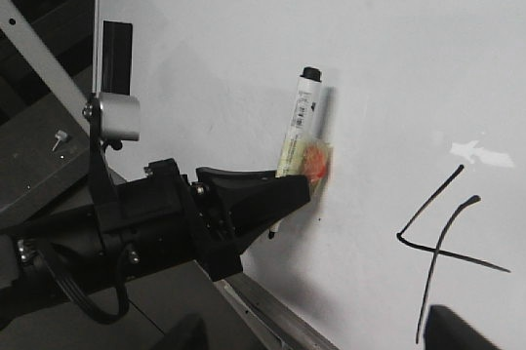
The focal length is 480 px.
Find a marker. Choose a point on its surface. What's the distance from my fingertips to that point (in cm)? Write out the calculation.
Where the fingertips would meet: at (319, 345), depth ≈ 11.7 cm
Marker: at (308, 85), depth ≈ 32.3 cm
Forward = object depth − fingertip depth = 32.3 − 11.7 = 20.6 cm
Right of the fingertips ≈ -0.6 cm
Down from the fingertips ≈ -12.0 cm
Total distance = √(forward² + right² + down²) = √(20.6² + (-0.6)² + (-12.0)²) = 23.8 cm
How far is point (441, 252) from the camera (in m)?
0.281
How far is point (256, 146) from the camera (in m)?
0.439
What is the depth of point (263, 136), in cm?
42.8
